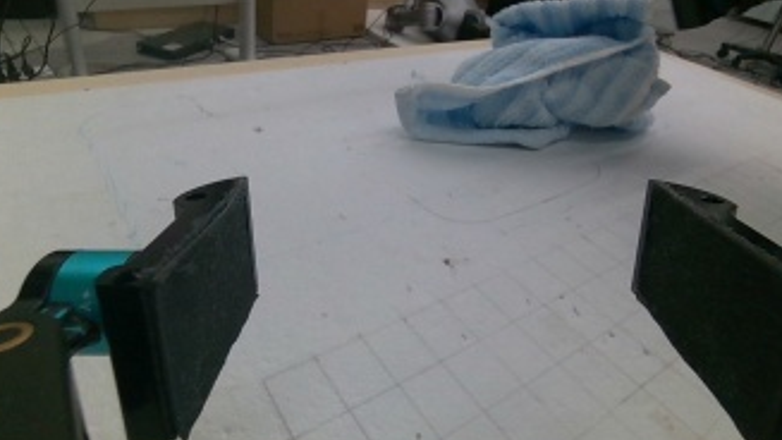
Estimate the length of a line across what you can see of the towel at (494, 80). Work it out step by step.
True size ≈ 18.4 cm
Endpoints: (395, 97), (659, 53)
Size in pixels = √((659 - 395)² + (97 - 53)²) = 268 px
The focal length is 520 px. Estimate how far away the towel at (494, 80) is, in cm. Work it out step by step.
Depth = focal length × true size / size in pixels = 520 × 18.4 / 268 = 35.7 cm
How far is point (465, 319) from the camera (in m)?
0.210
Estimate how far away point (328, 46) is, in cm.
237.5
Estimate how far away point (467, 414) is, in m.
0.173
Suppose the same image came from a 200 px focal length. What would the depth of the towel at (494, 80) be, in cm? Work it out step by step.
Depth = focal length × true size / size in pixels = 200 × 18.4 / 268 = 13.7 cm
